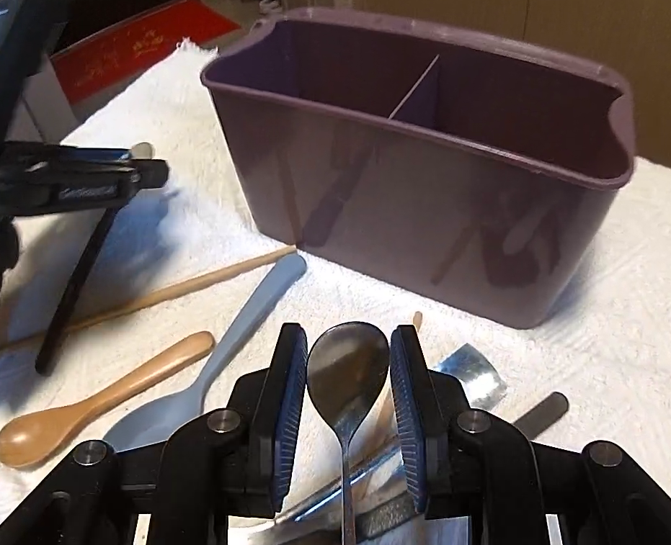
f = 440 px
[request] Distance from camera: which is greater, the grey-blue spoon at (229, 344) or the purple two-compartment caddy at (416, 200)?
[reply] grey-blue spoon
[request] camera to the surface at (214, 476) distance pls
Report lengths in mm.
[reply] 70
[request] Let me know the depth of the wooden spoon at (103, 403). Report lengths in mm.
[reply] 199
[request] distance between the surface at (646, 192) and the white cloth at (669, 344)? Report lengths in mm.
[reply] 117
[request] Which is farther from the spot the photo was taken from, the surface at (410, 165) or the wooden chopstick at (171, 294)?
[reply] wooden chopstick at (171, 294)
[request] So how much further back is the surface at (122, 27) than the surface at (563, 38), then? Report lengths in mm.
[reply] 1240
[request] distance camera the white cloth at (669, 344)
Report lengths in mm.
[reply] 188
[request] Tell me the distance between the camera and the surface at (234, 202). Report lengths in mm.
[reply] 278
